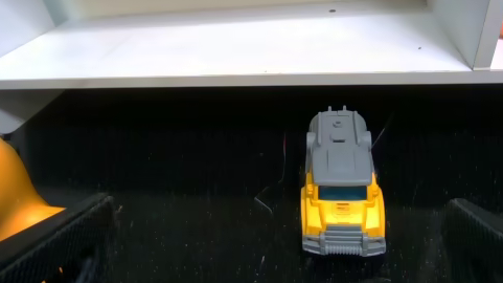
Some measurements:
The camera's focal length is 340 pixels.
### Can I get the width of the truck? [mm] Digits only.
51

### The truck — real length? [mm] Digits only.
112

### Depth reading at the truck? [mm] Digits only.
225

